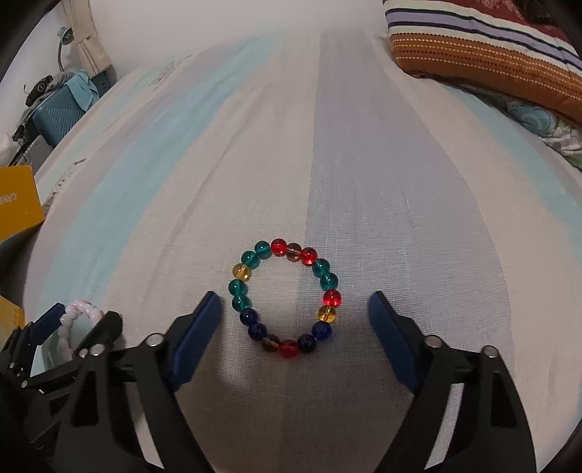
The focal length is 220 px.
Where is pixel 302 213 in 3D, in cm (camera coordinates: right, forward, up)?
(0.4, 15.3, 1.6)

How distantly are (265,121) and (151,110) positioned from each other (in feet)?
1.086

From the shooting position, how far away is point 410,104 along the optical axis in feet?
0.871

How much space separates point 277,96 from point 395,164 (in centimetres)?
21.8

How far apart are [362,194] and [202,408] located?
173 millimetres

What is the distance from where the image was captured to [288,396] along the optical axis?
3.52 inches

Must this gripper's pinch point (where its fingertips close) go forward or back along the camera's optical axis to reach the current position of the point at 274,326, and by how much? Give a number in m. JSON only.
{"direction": "back", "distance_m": 0.019}

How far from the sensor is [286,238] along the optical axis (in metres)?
0.142

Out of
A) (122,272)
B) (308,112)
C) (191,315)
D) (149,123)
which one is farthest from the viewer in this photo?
(149,123)

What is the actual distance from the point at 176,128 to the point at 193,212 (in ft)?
0.643

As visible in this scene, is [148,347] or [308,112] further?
[308,112]

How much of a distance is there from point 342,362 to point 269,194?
0.124 meters

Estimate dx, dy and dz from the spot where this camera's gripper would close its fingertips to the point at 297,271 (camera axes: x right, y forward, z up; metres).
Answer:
(-0.001, -0.002, 0.017)

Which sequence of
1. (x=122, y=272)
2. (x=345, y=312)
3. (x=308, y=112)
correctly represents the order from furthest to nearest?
(x=308, y=112) → (x=122, y=272) → (x=345, y=312)

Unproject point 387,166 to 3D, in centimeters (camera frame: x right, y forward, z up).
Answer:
(7.9, 17.8, 6.2)

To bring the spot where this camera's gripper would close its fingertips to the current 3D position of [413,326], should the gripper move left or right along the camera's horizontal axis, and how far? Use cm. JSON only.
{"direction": "right", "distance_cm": 4.6}

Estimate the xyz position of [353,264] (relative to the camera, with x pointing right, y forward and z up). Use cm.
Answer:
(3.3, 12.8, -1.6)

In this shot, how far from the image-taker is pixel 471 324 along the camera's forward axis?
96mm

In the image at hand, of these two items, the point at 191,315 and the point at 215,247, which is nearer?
the point at 191,315

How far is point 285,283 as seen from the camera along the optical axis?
124 millimetres

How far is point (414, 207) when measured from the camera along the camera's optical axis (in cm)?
14.9

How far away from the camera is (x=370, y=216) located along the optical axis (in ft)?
0.483

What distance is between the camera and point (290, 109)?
0.843 feet

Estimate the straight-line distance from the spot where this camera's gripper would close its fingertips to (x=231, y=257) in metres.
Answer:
0.049

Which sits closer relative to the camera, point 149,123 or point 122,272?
point 122,272

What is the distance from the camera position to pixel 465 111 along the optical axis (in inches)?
10.55

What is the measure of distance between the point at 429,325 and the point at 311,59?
1.833ft
